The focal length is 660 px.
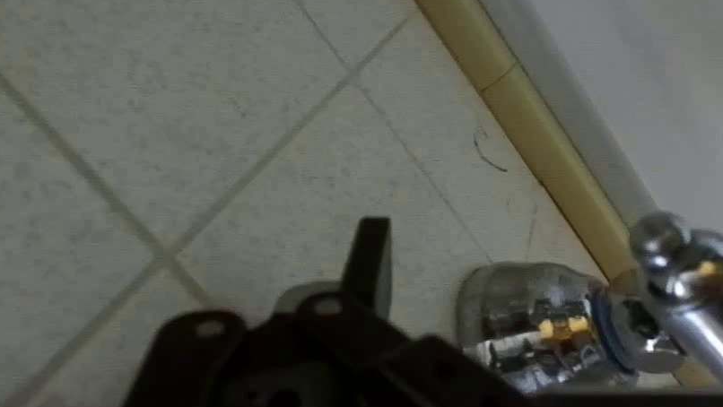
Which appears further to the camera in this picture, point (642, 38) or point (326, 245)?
point (642, 38)

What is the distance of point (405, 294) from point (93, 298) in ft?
0.321

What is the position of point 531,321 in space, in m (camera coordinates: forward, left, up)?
(0.210, -0.055, -0.038)

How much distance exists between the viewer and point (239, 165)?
0.573ft

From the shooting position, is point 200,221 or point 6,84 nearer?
point 6,84

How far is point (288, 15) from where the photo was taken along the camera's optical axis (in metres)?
0.220

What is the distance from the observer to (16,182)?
0.430 feet

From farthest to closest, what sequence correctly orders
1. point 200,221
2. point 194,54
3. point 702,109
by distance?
1. point 702,109
2. point 194,54
3. point 200,221

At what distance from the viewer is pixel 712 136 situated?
456 mm

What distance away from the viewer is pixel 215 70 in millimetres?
183

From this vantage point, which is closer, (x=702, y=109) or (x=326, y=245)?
(x=326, y=245)

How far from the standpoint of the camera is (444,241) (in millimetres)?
237

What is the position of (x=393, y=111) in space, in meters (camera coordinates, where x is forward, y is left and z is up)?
(0.247, -0.012, 0.035)

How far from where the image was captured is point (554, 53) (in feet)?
1.066

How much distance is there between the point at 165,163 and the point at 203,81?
0.030m

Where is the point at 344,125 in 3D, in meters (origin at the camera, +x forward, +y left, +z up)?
(0.219, 0.005, 0.026)

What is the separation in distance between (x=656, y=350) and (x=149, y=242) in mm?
137

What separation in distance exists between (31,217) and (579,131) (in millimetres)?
273

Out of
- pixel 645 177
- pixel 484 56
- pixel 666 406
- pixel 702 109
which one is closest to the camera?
pixel 666 406

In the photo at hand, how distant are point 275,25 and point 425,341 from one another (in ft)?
0.467

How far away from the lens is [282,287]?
169mm

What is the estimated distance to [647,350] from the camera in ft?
0.599

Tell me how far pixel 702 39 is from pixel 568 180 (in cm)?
18.4
